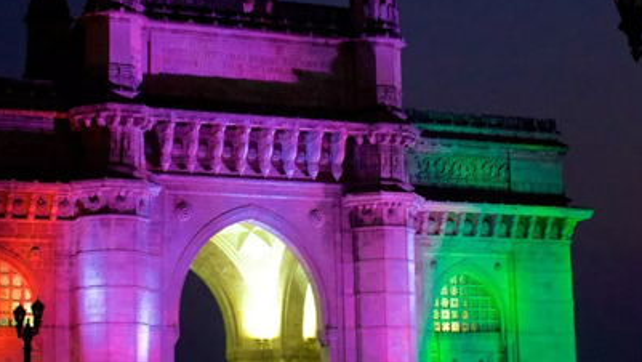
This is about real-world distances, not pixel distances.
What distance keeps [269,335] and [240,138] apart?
787 cm

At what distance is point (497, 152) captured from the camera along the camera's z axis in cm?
4124

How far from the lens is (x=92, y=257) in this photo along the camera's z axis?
34341 millimetres

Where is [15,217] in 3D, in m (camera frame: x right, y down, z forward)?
(-6.72, 0.79, 34.97)

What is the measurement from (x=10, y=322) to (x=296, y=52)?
30.6ft

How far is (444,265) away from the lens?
39.9m

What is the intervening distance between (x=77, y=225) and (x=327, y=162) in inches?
249

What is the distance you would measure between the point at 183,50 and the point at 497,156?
9.22 meters

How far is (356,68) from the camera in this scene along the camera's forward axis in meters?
38.4

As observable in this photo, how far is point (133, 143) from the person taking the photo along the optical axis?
115 ft

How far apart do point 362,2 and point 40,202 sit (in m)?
9.39

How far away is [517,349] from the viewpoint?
132 ft

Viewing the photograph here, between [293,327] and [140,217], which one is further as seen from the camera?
[293,327]

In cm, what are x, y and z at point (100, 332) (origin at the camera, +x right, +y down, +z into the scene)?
(-471, 322, 3401)

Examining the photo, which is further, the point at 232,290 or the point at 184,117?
the point at 232,290

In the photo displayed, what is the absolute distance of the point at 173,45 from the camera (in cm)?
3685

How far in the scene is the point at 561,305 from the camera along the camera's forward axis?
41.1m

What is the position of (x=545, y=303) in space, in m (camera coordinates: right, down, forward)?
(5.77, 3.15, 40.85)

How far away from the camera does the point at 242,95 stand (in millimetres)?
37302

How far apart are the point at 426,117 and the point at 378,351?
7.11 m
